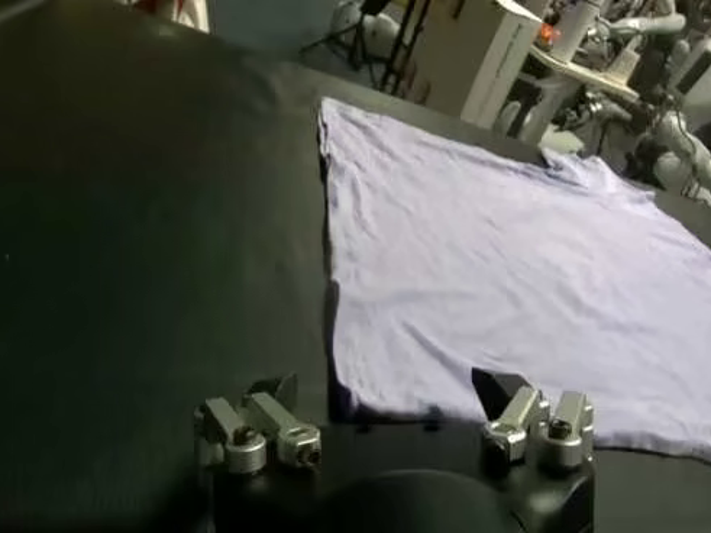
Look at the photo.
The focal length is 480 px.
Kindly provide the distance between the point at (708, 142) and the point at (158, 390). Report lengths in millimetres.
Around 2342 millimetres.
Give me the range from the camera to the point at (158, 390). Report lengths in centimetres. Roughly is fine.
Roughly 24 centimetres.
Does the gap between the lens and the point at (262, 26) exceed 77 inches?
Yes
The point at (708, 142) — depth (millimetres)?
The camera is 1899 millimetres from the point at (708, 142).
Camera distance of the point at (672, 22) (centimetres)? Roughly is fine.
Depth: 239 centimetres.
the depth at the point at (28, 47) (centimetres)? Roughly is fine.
Estimated at 47 centimetres.
